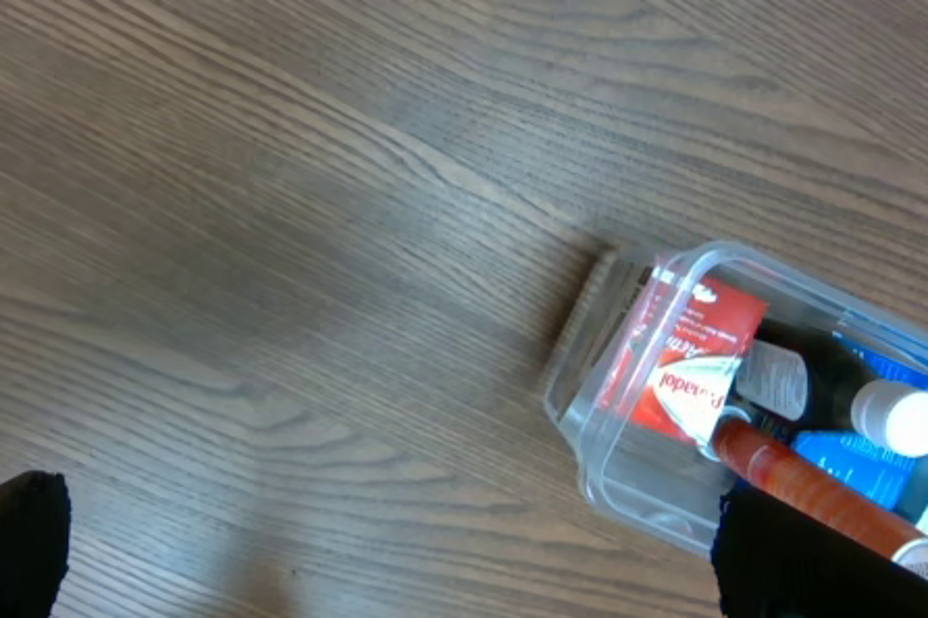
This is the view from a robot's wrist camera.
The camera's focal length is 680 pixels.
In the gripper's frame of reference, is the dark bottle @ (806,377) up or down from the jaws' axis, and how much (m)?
down by 0.121 metres
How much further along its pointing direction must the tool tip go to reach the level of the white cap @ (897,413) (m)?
0.162 metres
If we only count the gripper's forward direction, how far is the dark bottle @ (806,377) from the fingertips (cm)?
20.7 centimetres
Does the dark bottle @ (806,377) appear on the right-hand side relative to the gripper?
yes
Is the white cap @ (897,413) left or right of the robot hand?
right
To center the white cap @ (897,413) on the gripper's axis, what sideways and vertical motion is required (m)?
right by 0.219 metres; down by 0.109 metres
